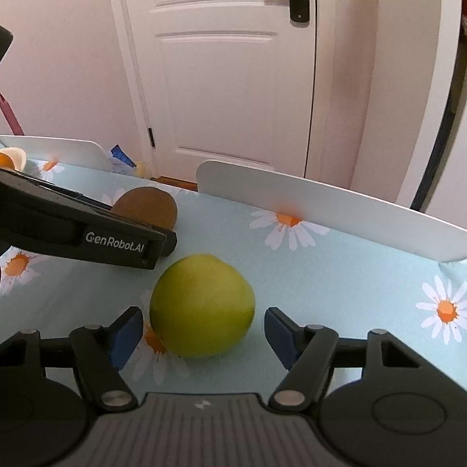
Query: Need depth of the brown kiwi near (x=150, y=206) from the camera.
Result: Approximately 21.1 centimetres.
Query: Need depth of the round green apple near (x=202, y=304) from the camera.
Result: Approximately 12.8 centimetres.
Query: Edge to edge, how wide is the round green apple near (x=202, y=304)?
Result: About 4.8 centimetres.
